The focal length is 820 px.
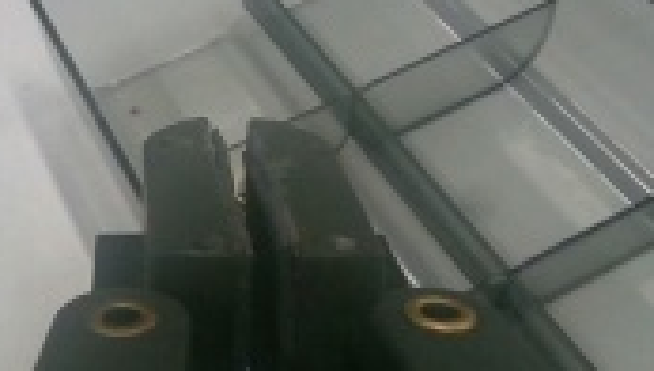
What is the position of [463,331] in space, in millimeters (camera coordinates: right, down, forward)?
(11, 12, 73)

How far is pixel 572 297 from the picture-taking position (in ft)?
0.657

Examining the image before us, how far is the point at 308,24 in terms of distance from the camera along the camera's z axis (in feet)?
0.835

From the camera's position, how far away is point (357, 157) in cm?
21.9

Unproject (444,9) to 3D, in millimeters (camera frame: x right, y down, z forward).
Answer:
(33, -52, 257)

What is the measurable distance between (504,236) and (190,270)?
141 millimetres

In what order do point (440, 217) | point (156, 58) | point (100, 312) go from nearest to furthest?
point (100, 312) → point (440, 217) → point (156, 58)

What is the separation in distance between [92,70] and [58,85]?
0.016 metres

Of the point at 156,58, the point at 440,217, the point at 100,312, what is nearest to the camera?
the point at 100,312

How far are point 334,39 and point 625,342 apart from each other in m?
0.115

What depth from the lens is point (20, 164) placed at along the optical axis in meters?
0.224

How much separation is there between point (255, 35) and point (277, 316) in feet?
0.592

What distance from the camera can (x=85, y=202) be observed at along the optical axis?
0.709ft

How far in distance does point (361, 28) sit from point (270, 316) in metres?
0.181

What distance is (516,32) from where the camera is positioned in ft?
0.730

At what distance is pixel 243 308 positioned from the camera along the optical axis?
81 mm

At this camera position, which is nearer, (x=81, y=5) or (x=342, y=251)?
(x=342, y=251)

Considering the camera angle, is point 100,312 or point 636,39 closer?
point 100,312

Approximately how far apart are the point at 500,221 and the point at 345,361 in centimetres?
13.9

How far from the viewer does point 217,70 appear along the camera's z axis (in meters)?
0.243

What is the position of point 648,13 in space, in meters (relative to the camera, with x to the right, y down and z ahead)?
(0.090, -0.049, 0.257)

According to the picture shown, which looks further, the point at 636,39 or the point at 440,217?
the point at 636,39

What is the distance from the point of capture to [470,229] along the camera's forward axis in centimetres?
20.0
